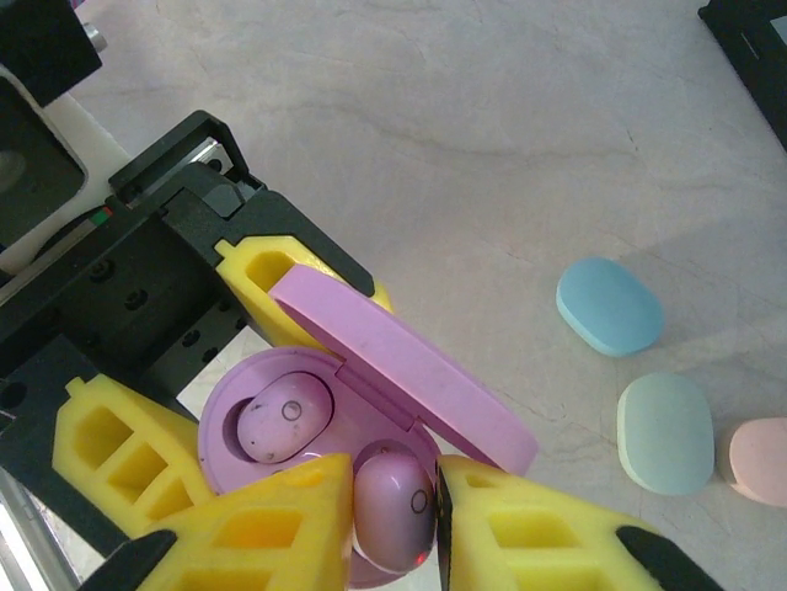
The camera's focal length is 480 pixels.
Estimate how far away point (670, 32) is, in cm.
34.1
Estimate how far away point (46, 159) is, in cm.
8.4
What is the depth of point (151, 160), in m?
0.128
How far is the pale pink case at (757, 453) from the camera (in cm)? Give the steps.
Physical size ≈ 3.7 cm
Opposite edges: (757, 420), (757, 501)
Size in pixels = 501 - 420 = 81 px
Depth = focal length × physical size / size in pixels = 480 × 3.7 / 81 = 21.9 cm
